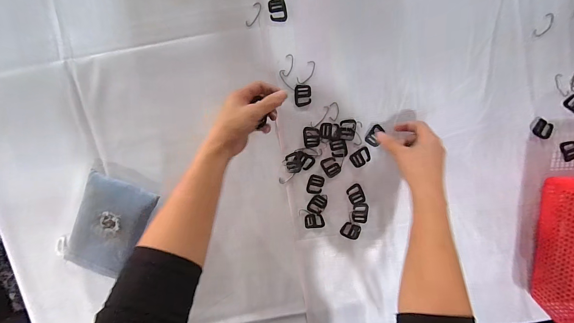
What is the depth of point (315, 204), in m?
0.449
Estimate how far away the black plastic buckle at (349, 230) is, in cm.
45.8
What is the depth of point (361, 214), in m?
0.450
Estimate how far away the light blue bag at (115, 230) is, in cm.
44.2
